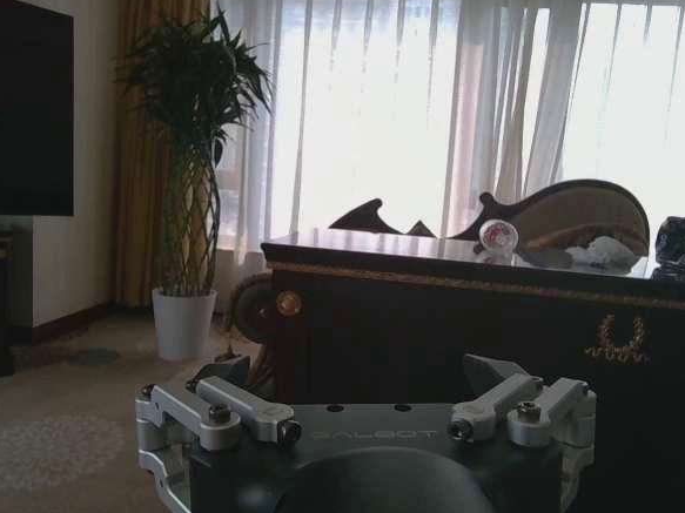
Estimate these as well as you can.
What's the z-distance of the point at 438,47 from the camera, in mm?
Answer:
That's 2814 millimetres.
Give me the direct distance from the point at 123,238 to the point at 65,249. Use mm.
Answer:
My estimate is 422 millimetres.
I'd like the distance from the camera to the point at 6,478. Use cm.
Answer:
Around 133.3 centimetres.
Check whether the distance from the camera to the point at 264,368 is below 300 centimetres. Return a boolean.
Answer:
true
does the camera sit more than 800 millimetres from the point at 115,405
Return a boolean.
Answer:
true
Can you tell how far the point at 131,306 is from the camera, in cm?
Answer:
Maybe 302.2 centimetres.
